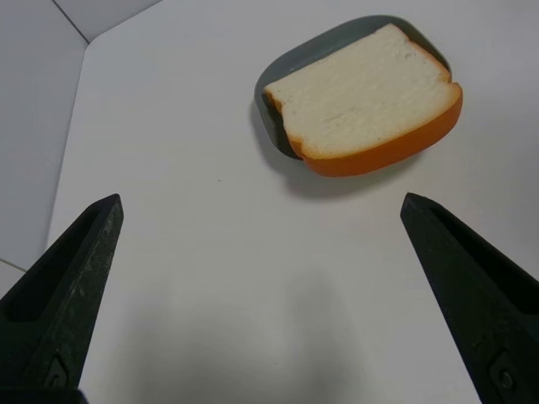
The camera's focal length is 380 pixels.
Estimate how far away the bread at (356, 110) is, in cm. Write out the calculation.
Physical size ≈ 10.3 cm
Endpoints: (290, 144), (444, 67)
Apparent size = √((444 − 290)² + (144 − 67)²) = 172 px
Depth = focal length × physical size / apparent size = 380 × 10.3 / 172 = 22.8 cm
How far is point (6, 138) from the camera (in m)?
0.38
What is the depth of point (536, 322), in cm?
7.1
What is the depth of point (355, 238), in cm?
24.9
